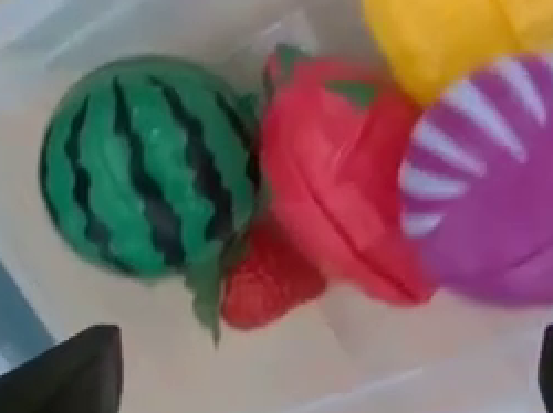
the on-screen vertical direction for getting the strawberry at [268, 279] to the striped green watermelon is up
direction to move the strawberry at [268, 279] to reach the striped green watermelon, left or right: left
